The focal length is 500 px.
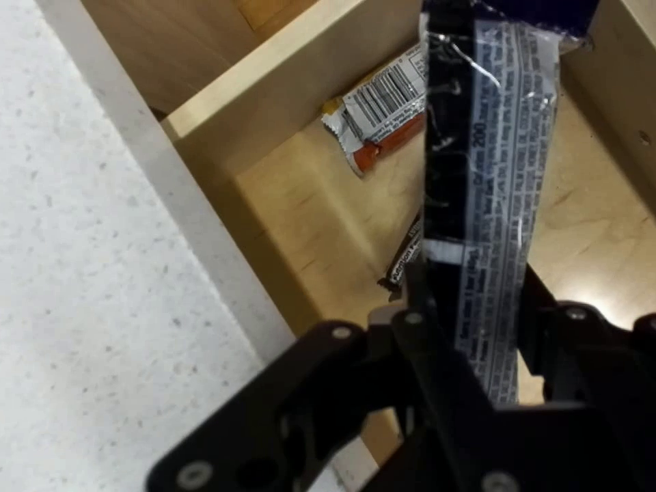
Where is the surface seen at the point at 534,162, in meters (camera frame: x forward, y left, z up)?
(0.130, -0.056, 0.023)

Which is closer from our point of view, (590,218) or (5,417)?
(5,417)

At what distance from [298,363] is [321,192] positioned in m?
0.216

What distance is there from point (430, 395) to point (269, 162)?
0.839ft

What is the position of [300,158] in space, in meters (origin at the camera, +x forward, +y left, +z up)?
(0.321, 0.017, 0.056)

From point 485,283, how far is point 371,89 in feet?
0.561

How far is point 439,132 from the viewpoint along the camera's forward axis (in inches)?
5.13

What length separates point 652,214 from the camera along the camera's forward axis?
0.270 m

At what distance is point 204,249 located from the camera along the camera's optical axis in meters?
0.180

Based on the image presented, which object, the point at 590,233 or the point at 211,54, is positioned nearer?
the point at 590,233

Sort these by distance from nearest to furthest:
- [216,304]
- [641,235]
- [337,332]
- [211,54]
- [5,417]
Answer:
[337,332]
[216,304]
[5,417]
[641,235]
[211,54]

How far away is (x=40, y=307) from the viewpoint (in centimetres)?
18.4

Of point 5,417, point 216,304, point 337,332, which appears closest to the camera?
point 337,332

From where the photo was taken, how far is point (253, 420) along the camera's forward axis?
0.094 meters

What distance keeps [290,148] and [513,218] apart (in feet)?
0.684

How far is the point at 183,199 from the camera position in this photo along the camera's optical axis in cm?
18.9

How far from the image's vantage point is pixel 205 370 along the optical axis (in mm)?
170

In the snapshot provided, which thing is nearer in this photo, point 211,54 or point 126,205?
point 126,205

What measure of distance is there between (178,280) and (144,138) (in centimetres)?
5.8

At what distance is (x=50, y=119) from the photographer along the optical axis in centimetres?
18.1

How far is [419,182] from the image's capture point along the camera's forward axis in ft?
0.992

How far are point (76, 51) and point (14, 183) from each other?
51 millimetres

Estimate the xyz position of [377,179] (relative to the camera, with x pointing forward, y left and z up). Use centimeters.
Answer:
(30.9, -3.1, 4.2)
